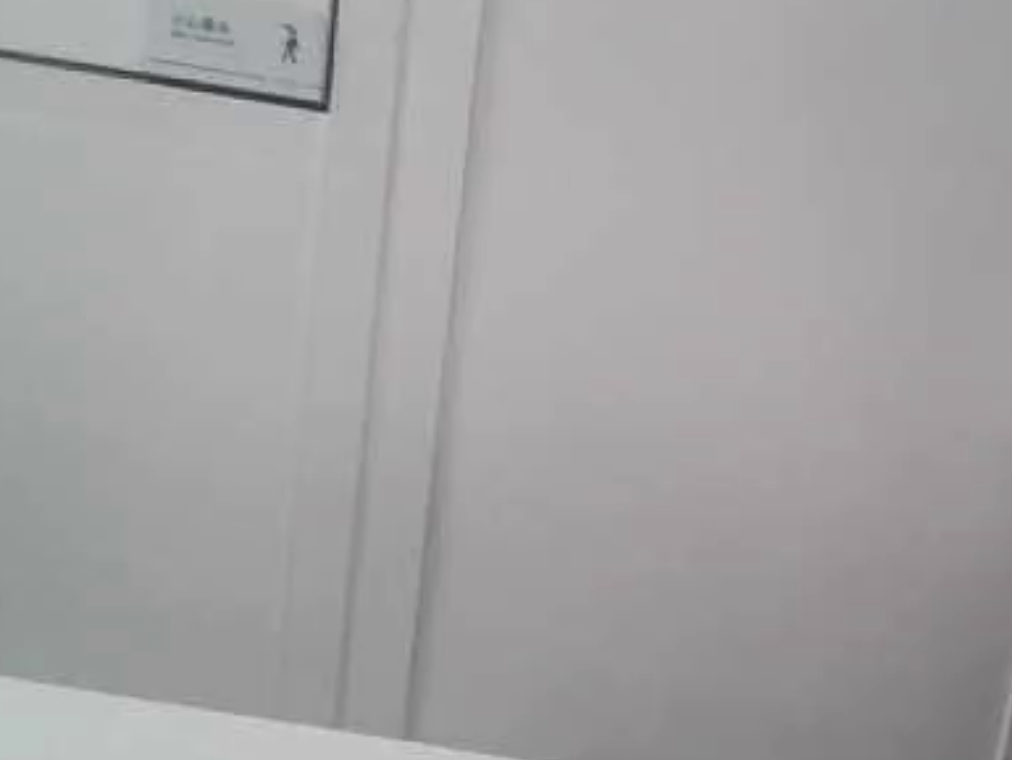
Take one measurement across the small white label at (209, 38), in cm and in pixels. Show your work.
Physical span: about 13.7 cm
Endpoints: (147, 30), (324, 55)
Span in the image = sqrt((324 - 147)^2 + (55 - 30)^2) = 179 px
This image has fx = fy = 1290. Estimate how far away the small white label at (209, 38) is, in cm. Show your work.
Distance = focal length * physical span / span in the image = 1290 * 13.7 / 179 = 98.7 cm
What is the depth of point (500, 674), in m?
1.118
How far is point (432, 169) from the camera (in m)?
1.030
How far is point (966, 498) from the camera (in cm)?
106.8
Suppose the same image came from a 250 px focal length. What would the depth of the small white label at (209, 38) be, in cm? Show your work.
Distance = focal length * physical span / span in the image = 250 * 13.7 / 179 = 19.1 cm
